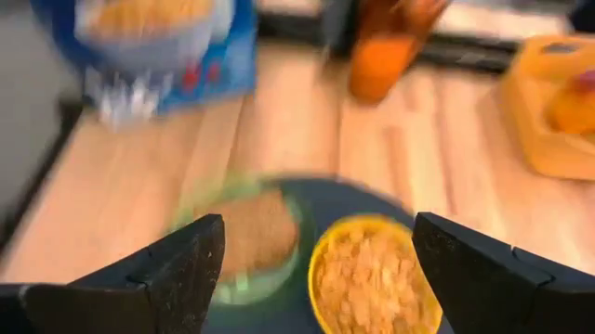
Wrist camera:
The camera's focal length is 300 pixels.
The plate @ x=266, y=280 sits 30 centimeters from the camera.
The bowl @ x=372, y=278 sits 28 centimeters from the camera.
The spot at x=176, y=250 sits 7 centimeters from the camera.
The spot at x=99, y=277 sits 6 centimeters from the camera.
The spot at x=208, y=320 sits 29 centimeters from the camera.
The spot at x=172, y=286 sits 7 centimeters from the camera.
By my estimate, the spot at x=154, y=178 is 35 centimeters from the camera.
Along the camera's viewing axis, the spot at x=406, y=307 is 27 centimeters out.
